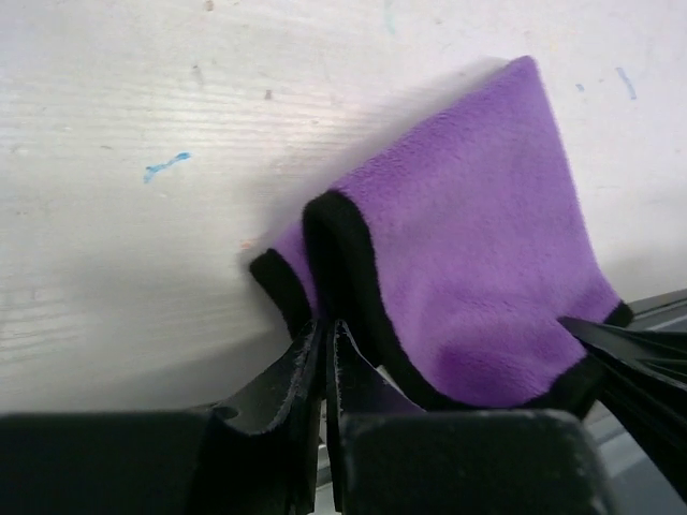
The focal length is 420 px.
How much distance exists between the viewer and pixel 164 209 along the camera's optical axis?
13.2 cm

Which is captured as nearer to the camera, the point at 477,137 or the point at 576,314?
the point at 477,137

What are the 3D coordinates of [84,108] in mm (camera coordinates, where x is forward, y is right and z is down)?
(119, -77, -44)

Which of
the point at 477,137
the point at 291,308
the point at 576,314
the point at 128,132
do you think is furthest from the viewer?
the point at 576,314

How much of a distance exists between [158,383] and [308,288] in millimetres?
58

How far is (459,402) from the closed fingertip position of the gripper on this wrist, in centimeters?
5.7

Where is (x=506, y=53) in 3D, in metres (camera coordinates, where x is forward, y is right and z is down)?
(0.196, 0.074, -0.098)

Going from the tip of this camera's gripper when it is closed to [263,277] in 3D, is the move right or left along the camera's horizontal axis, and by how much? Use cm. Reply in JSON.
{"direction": "left", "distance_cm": 2.2}

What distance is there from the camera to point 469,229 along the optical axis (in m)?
0.176

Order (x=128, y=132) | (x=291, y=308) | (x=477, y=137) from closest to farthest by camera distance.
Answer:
1. (x=128, y=132)
2. (x=291, y=308)
3. (x=477, y=137)

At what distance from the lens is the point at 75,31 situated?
0.117 metres

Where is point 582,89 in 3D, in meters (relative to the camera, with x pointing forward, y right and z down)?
(0.225, 0.126, -0.093)

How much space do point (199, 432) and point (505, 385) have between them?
0.488 ft

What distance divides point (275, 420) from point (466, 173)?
13.2cm

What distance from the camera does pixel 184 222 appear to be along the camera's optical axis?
0.135 meters

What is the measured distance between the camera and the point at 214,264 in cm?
14.0

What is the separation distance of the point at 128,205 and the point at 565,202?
7.59 inches

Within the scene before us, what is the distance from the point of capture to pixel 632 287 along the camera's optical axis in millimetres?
265

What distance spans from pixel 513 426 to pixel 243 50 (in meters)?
0.143

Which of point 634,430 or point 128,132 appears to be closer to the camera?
point 128,132

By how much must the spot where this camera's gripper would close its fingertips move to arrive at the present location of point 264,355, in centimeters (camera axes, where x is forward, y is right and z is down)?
(0.3, -2.3, 1.0)

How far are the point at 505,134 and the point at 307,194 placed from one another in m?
0.092

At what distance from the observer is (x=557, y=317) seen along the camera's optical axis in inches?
7.80

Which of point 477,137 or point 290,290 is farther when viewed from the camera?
point 477,137

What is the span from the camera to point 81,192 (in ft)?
0.396

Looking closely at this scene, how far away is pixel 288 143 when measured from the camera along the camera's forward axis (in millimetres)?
149

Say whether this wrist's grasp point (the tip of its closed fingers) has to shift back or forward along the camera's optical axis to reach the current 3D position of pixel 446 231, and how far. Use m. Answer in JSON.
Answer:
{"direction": "forward", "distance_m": 0.020}
